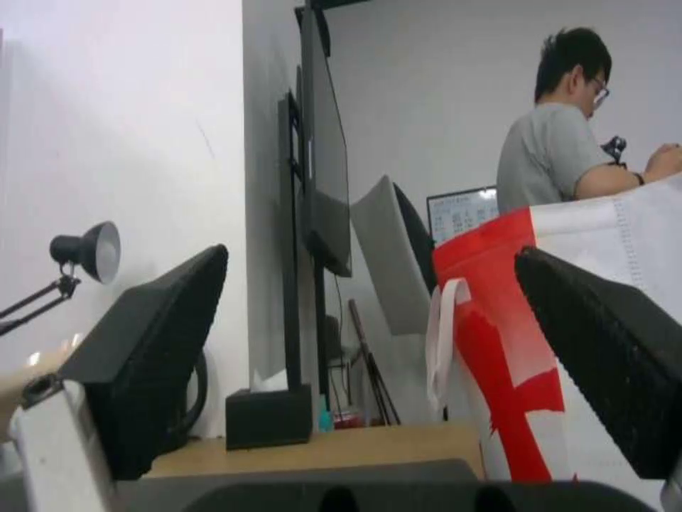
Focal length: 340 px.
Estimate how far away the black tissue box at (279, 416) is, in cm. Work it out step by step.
Real size ~ 20.9 cm
Edge pixels: (226, 420), (312, 414)
Size in pixels = sqrt((312 - 226)**2 + (420 - 414)**2) = 86 px
Depth = focal length * real size / size in pixels = 340 * 20.9 / 86 = 82.6 cm
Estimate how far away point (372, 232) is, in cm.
205.9
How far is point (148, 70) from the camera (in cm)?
114.6
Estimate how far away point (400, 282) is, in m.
2.037
